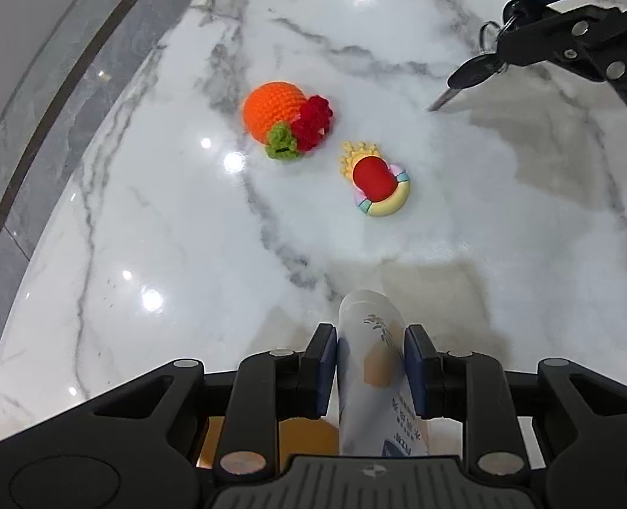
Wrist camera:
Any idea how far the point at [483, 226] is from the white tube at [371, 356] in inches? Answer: 6.2 inches.
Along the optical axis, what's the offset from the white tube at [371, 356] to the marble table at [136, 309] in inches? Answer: 7.1 inches.
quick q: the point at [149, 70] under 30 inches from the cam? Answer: Yep.
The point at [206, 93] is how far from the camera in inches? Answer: 12.2 inches.
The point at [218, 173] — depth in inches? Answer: 11.8 inches.
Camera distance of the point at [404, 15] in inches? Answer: 10.9 inches.
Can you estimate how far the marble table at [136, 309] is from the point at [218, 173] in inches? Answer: 4.6 inches.
